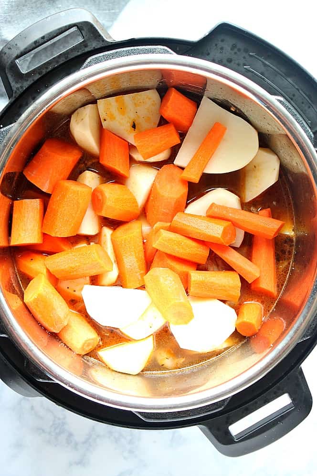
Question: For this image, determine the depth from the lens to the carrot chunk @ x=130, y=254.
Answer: Roughly 52.5 centimetres from the viewpoint.

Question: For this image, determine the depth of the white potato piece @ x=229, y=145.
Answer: Roughly 52.2 centimetres from the viewpoint.

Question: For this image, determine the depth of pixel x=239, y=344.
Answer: Roughly 54.0 centimetres from the viewpoint.

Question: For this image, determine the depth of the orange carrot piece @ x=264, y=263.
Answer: Roughly 53.4 centimetres from the viewpoint.

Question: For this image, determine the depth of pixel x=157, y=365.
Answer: Roughly 53.9 centimetres from the viewpoint.

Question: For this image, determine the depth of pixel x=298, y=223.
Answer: Roughly 53.7 centimetres from the viewpoint.

